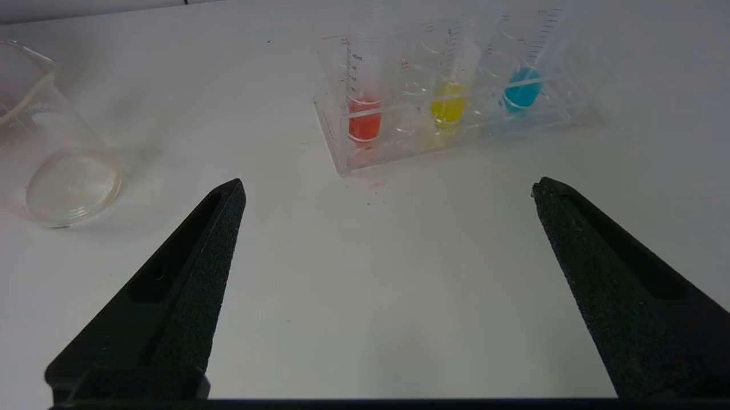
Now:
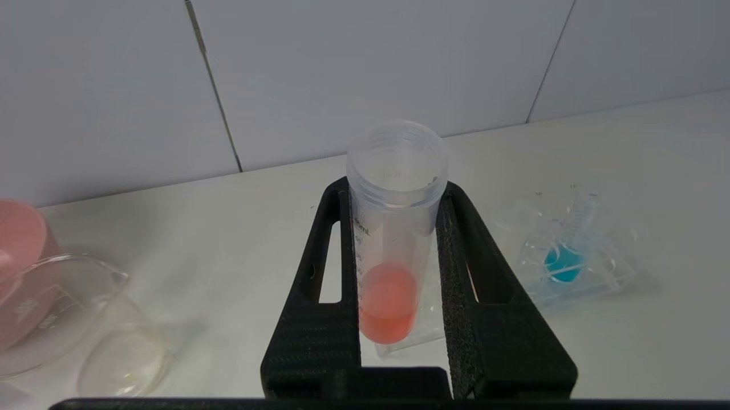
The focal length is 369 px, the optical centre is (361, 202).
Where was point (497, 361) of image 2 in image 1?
on the gripper
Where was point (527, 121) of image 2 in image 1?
out of view
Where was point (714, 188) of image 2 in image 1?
[675, 35]
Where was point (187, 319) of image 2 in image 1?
[138, 143]
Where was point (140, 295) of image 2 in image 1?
[83, 121]
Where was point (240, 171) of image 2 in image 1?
[186, 3]
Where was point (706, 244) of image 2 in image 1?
[657, 85]
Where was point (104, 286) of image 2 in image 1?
[40, 112]
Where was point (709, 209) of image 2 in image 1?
[666, 55]
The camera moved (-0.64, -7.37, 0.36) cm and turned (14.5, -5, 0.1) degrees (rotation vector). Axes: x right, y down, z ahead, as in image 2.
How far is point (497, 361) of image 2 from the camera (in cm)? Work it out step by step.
In image 1: it moves with the camera, so can't triangulate
Depth by eye ≈ 6.6 cm
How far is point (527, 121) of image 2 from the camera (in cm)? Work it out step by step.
In image 1: out of view, so can't triangulate
Depth by eye ≈ 52.6 cm
